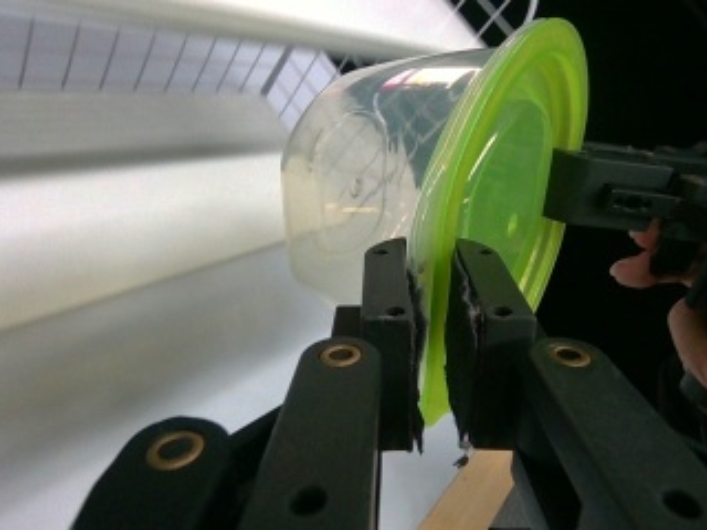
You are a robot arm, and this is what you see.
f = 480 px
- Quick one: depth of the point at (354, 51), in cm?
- ~21.6 centimetres
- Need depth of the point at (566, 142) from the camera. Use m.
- ~0.165 metres
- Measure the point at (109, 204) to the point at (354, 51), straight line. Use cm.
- ~18.9 centimetres
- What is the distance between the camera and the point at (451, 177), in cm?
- ~9.9 centimetres
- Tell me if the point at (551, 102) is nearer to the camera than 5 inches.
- no
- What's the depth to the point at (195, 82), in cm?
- ~42.2 centimetres
